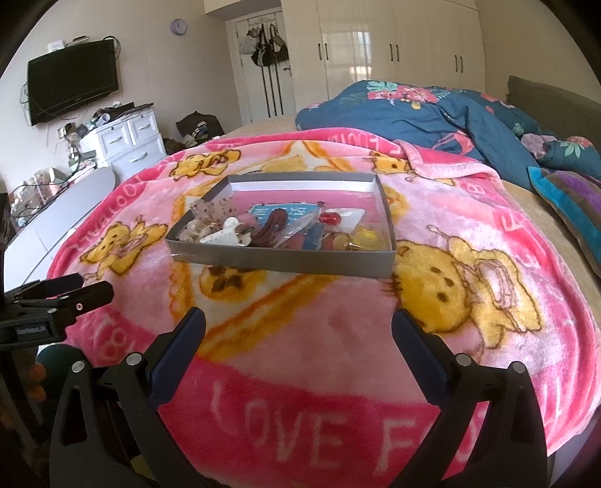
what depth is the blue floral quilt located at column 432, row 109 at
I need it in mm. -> In this image, the depth of the blue floral quilt located at column 432, row 109 is roughly 489 mm.
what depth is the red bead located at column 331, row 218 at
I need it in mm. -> In this image, the depth of the red bead located at column 331, row 218 is roughly 294 mm.
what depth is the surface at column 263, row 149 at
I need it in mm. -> In this image, the depth of the surface at column 263, row 149 is roughly 662 mm.
